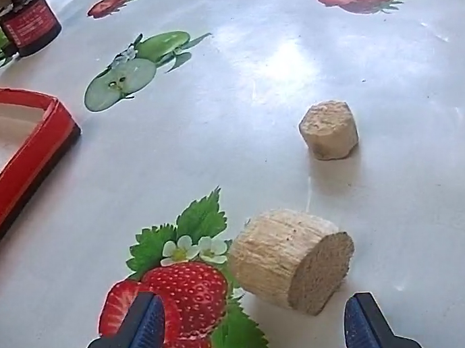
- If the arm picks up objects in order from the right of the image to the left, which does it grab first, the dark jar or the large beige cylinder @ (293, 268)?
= the large beige cylinder
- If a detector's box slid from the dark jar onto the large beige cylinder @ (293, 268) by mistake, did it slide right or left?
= right
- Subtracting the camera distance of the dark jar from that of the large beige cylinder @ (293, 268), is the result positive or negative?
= negative
